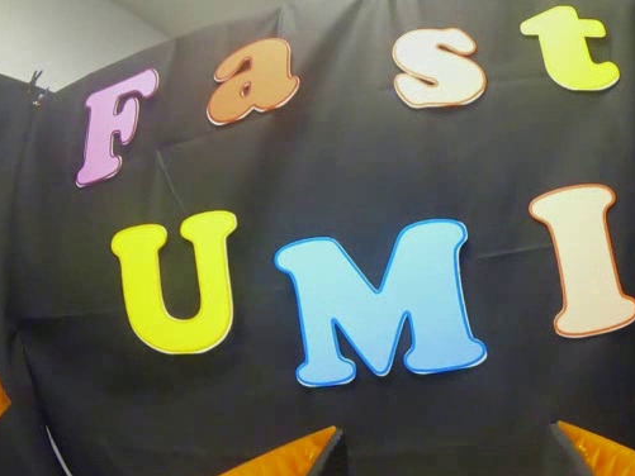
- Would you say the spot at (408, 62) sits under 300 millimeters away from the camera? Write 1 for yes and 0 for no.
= 0
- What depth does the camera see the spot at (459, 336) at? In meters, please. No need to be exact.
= 0.63
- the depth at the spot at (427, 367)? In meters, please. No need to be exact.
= 0.63
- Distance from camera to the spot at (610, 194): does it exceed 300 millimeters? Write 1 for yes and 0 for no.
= 1
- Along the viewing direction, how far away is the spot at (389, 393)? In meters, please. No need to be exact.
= 0.65
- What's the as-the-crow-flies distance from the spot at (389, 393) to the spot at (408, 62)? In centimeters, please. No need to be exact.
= 74
